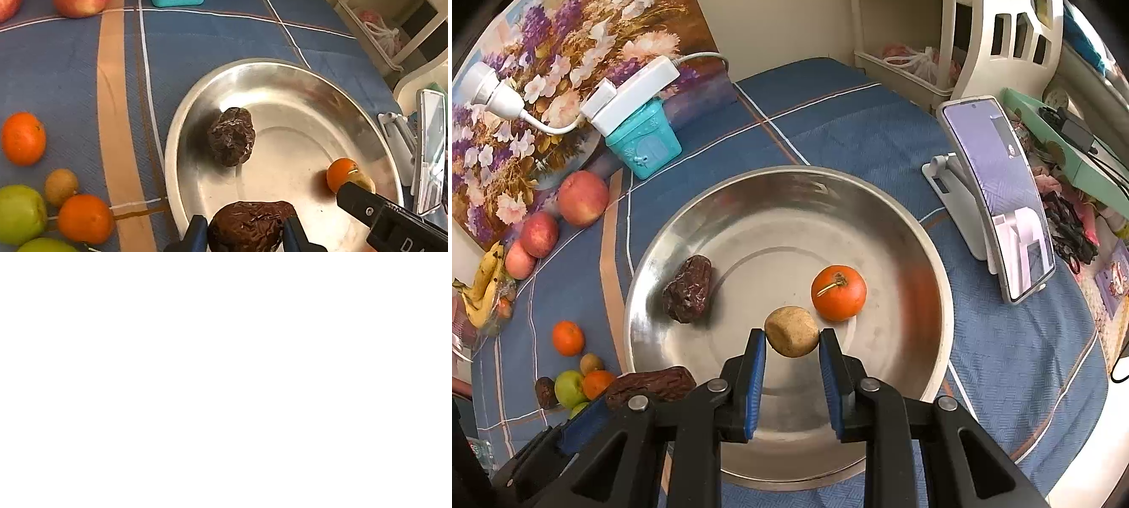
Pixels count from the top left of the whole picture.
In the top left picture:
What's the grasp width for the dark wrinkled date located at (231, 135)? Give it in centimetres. 3.6 centimetres.
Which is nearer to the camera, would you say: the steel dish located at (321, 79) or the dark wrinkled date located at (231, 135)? The dark wrinkled date.
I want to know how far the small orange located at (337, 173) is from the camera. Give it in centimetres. 21.6 centimetres.
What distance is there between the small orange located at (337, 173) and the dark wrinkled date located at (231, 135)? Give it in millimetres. 104 millimetres.
